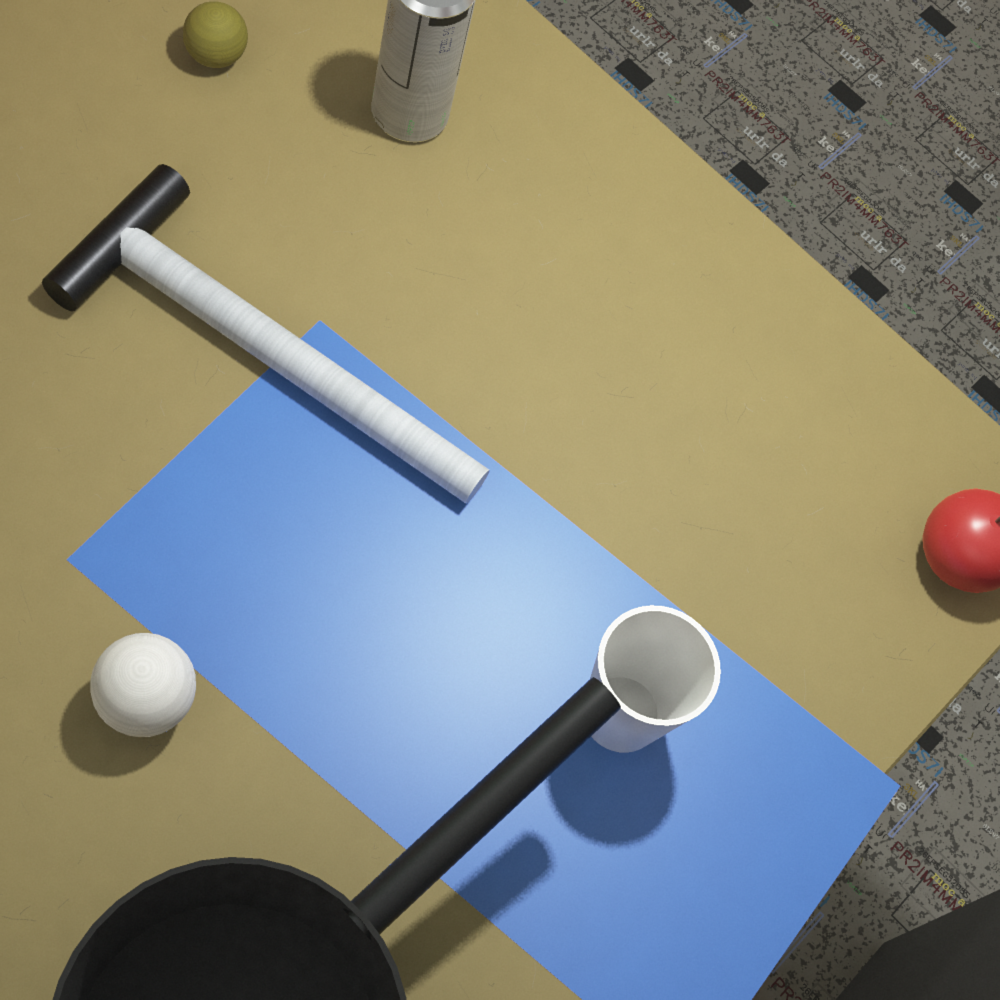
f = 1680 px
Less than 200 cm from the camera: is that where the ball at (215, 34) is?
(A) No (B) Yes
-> (B) Yes
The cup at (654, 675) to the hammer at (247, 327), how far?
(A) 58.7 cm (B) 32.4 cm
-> (B) 32.4 cm
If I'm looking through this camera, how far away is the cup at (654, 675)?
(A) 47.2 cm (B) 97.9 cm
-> (B) 97.9 cm
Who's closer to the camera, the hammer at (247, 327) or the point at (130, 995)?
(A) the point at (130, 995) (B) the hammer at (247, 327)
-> (A) the point at (130, 995)
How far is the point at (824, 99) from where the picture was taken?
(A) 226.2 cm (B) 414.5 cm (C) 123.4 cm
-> (A) 226.2 cm
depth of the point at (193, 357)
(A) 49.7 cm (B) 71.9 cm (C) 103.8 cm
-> (C) 103.8 cm
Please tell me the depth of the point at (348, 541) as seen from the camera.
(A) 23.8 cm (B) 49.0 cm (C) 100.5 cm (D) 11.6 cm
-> (C) 100.5 cm
